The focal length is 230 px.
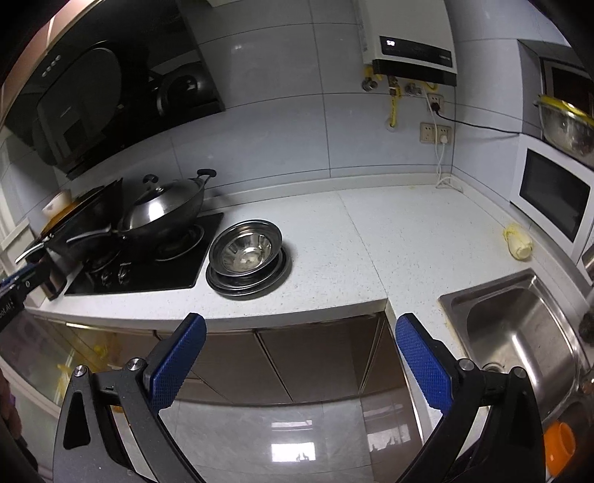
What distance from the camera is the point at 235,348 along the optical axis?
1.682 feet

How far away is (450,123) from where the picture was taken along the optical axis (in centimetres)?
67.6

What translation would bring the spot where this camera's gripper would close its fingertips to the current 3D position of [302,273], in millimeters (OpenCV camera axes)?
(9, 14, 372)

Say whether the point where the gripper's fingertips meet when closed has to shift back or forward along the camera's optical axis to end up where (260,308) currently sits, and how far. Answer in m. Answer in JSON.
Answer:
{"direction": "forward", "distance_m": 0.304}

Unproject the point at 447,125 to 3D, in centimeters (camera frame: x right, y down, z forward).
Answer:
(61.8, -51.4, 68.2)

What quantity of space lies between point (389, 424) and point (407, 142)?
1.18m

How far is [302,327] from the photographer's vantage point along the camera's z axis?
457 mm

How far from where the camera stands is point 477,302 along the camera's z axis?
0.36 metres

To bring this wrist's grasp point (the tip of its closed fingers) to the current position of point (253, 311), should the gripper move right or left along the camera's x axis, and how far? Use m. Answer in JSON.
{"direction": "left", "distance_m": 0.089}

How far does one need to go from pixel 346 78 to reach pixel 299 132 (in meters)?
0.27

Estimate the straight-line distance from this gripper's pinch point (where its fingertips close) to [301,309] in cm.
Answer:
30.0

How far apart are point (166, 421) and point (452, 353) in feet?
4.38

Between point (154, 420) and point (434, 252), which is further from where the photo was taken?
point (434, 252)

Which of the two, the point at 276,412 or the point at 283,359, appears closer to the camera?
the point at 283,359

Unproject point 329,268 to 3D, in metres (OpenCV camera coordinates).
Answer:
(0.069, 0.041, 0.500)

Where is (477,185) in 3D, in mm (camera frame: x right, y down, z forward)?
(695, -250, 655)

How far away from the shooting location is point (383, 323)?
46.3 cm

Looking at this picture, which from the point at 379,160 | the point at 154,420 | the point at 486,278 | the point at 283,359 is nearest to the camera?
the point at 154,420

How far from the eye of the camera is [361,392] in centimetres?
81.1

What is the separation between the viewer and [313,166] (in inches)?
31.56

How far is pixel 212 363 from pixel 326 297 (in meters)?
0.41

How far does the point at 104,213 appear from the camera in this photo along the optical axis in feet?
1.78

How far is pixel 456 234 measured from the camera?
54.1cm

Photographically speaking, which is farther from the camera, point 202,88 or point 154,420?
point 202,88

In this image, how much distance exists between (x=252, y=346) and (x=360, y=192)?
641 millimetres

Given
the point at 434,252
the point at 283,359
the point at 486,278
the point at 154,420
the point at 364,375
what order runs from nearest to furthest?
1. the point at 154,420
2. the point at 486,278
3. the point at 434,252
4. the point at 283,359
5. the point at 364,375

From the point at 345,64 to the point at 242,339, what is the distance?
0.89 m
